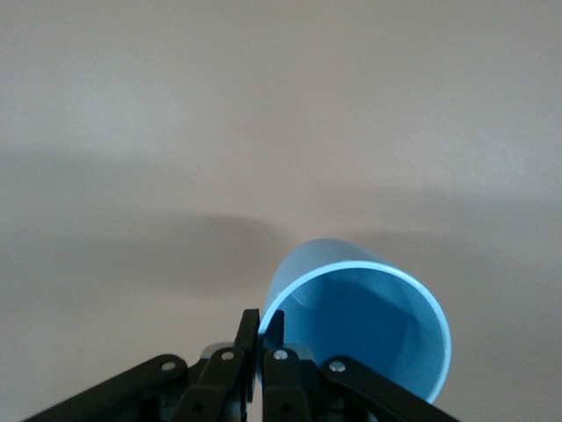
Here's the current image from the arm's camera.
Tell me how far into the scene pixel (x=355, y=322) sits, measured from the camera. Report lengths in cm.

Maybe 20.6 cm.

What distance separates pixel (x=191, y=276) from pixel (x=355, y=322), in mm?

Estimated: 167 mm.

